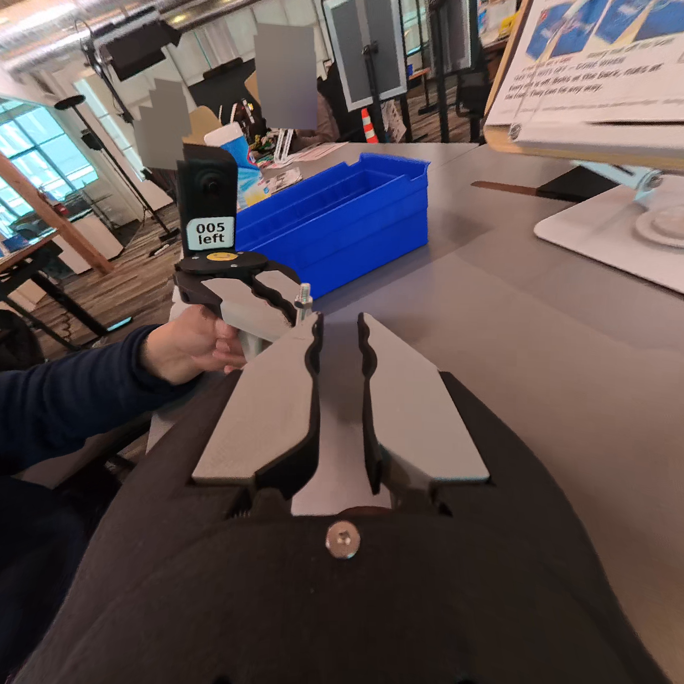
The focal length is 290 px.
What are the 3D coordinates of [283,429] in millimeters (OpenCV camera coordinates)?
(-15, 23, 75)

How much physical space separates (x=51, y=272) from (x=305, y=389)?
6673 mm

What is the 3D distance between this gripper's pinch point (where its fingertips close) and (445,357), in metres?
0.143

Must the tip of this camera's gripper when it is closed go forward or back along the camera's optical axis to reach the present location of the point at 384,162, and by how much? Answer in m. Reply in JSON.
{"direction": "forward", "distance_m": 0.279}

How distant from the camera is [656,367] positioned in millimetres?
194

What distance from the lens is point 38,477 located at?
15.68 inches

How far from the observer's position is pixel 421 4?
194.13 inches

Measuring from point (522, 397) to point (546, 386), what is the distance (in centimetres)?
1.9

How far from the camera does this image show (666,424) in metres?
0.170

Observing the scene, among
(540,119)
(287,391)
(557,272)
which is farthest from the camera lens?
(557,272)

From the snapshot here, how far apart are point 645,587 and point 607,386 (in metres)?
0.113

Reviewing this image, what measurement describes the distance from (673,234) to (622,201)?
0.096m

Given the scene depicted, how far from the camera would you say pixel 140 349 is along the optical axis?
12.26 inches

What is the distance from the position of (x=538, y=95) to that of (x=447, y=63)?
2.837ft

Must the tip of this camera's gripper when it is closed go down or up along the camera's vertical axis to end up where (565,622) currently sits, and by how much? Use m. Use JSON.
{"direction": "down", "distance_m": 0.054}

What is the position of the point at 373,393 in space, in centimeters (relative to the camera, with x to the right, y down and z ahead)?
(0.9, 1.5, 8.6)

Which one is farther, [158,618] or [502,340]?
[502,340]

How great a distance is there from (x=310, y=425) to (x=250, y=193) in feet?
2.447

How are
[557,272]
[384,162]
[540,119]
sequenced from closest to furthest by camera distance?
[540,119] < [557,272] < [384,162]

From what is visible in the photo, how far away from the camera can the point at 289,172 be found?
1.164 m

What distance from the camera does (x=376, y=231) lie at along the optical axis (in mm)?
366

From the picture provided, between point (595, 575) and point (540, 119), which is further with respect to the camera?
point (540, 119)

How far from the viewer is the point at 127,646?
0.039 m

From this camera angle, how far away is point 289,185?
1.004 m

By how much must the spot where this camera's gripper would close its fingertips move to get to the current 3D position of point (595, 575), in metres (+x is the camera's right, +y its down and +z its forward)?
(0.044, 0.054, -0.104)

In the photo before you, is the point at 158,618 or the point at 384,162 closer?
the point at 158,618

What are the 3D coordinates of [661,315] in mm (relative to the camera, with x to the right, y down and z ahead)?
(243, -20, 219)
